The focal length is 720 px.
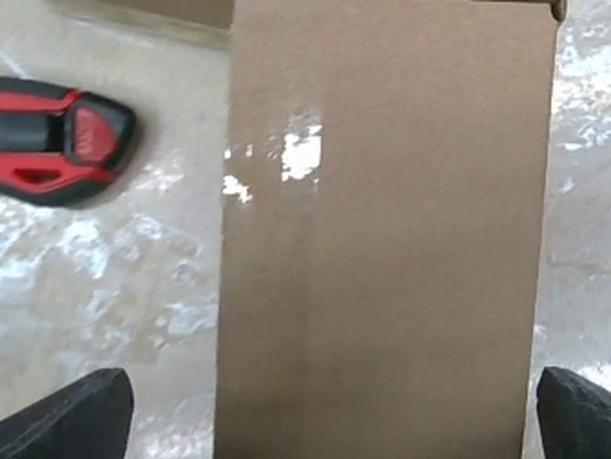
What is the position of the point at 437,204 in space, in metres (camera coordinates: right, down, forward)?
(0.024, -0.004, 0.130)

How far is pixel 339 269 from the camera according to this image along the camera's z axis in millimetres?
132

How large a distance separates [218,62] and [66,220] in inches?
2.96

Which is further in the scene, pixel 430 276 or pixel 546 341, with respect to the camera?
pixel 546 341

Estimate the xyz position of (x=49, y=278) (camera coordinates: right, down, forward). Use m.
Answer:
(-0.089, 0.017, 0.252)

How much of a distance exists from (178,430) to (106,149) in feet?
0.321

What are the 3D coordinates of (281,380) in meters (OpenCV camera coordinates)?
(-0.004, 0.028, 0.133)

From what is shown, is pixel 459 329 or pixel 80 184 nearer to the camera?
pixel 459 329

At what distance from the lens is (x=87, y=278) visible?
0.250 meters

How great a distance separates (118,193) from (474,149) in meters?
0.152

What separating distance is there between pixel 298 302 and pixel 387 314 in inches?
0.66

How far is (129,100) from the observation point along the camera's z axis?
9.76 inches

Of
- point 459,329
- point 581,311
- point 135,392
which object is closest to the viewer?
point 459,329

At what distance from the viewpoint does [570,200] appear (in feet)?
0.748

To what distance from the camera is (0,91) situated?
0.236 m

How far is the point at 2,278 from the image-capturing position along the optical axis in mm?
254

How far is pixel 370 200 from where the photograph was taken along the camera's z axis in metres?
0.132

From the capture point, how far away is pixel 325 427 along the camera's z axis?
0.433 ft

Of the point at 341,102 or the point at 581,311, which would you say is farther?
the point at 581,311

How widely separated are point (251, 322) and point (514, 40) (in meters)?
0.070

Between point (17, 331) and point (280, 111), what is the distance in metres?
0.164

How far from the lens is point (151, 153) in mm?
247

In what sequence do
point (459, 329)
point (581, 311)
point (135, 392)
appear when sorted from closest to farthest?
point (459, 329), point (581, 311), point (135, 392)
